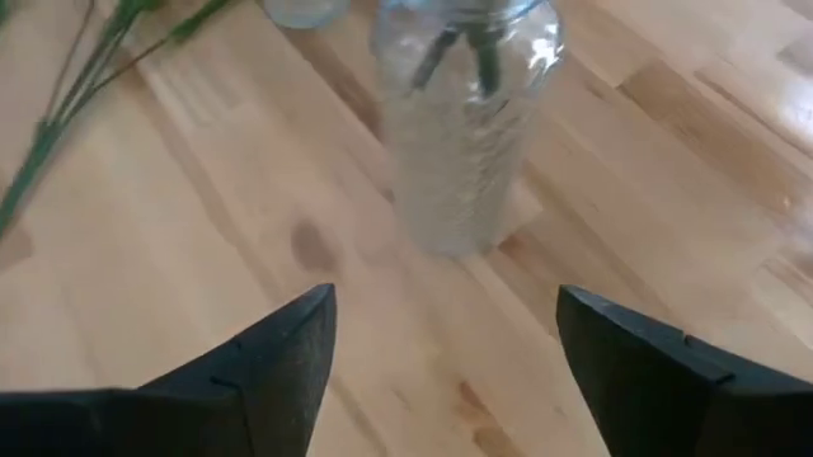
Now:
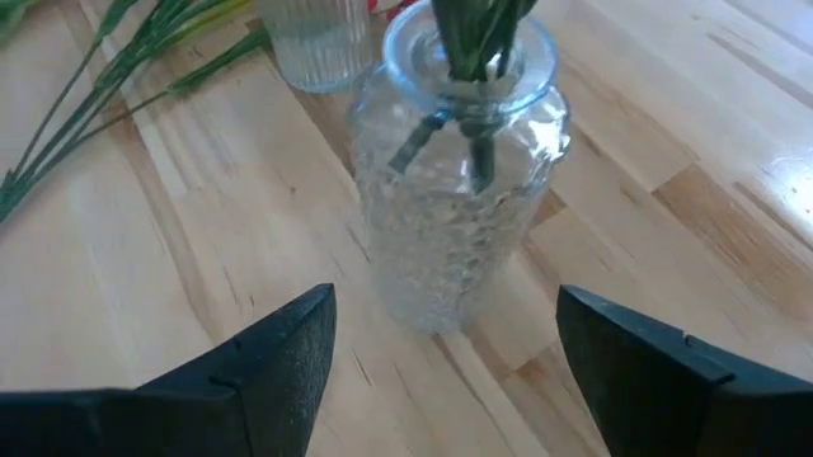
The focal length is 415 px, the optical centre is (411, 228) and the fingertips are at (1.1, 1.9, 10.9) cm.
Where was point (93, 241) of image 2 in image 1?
[122, 177]
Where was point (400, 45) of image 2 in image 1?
out of view
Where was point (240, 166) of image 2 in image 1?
[242, 100]
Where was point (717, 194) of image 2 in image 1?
[677, 84]
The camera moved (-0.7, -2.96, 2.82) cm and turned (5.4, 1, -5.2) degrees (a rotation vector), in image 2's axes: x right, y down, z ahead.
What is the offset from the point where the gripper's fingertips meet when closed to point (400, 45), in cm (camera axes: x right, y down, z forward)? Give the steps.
Match in image 1: out of view, so can't triangulate
Depth ≈ 9.7 cm
Right of the camera = (x - centre x) × depth / focal length = (400 - 411) × 9.7 / 415 = -0.3 cm
Down from the camera = (y - centre y) × depth / focal length = (45 - 228) × 9.7 / 415 = -4.3 cm
From the fingertips = (right, down, depth) - fingertips = (-0.3, -4.3, 9.7) - (1.1, 1.9, 10.9) = (-1.4, -6.2, -1.2) cm
Between the fingers? no
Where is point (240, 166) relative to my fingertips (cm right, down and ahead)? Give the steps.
Match in image 1: (242, 100)
Lens distortion: small
Without the rotation = (242, 100) rotated by (-5.4, -1, 5.2) degrees = (248, 126)
Disparity in y = 126 - 166 = -40 px
Pixels from centre = 126 - 228 = -102 px
Depth = (focal length × move down - pixels from centre × move ahead) / disparity = (415 × (-2.96) - (-102) × 2.82) / (-40) = (-1228.4 - (-287.64)) / (-40) = -940.76 / (-40) = 23.5 cm
Right of the camera = (x - centre x) × depth / focal length = (240 - 411) × 23.5 / 415 = -9.7 cm
Down from the camera = (y - centre y) × depth / focal length = (166 - 228) × 23.5 / 415 = -3.5 cm
From the fingertips = (right, down, depth) - fingertips = (-9.7, -3.5, 23.5) - (1.1, 1.9, 10.9) = (-10.8, -5.4, 12.6) cm
Between the fingers? no
